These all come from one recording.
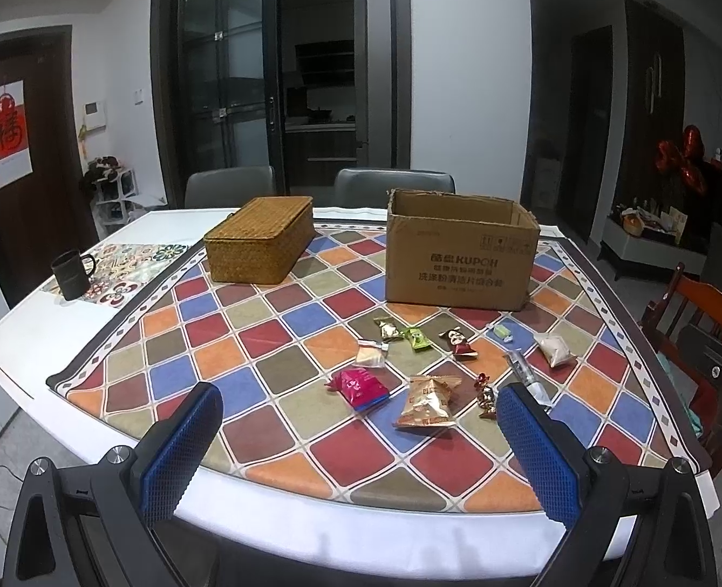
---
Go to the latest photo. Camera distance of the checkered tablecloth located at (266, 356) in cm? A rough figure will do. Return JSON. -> {"answer_cm": 44}
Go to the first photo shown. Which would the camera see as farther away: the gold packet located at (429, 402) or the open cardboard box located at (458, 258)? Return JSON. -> {"answer": "open cardboard box"}
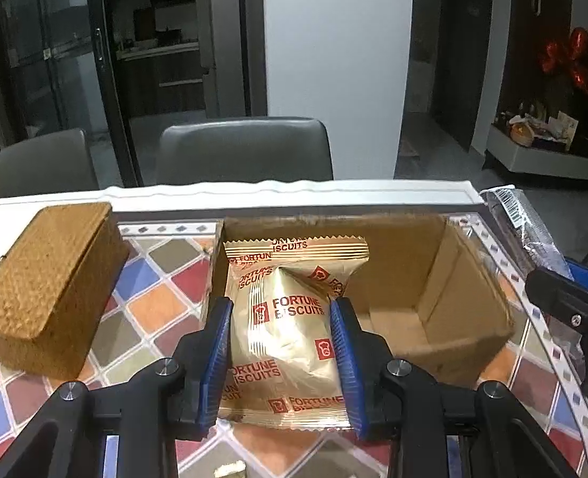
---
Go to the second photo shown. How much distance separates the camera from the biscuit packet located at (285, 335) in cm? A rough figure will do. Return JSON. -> {"answer_cm": 10}
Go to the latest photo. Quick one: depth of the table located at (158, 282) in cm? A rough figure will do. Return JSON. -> {"answer_cm": 44}
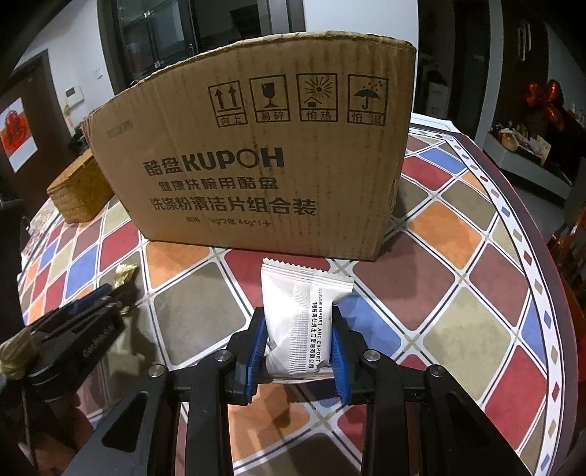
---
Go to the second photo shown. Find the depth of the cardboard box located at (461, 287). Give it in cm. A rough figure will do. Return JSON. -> {"answer_cm": 29}
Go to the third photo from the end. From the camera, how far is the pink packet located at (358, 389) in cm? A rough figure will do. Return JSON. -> {"answer_cm": 35}
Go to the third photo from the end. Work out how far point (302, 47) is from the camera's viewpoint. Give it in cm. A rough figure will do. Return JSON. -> {"answer_cm": 294}
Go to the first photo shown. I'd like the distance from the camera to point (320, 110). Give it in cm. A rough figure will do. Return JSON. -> {"answer_cm": 346}
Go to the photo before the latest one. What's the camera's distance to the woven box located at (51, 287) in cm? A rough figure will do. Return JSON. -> {"answer_cm": 30}
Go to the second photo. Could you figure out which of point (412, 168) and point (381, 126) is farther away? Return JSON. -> {"answer": "point (412, 168)"}
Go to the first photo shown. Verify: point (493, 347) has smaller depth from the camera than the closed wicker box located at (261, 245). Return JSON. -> {"answer": true}
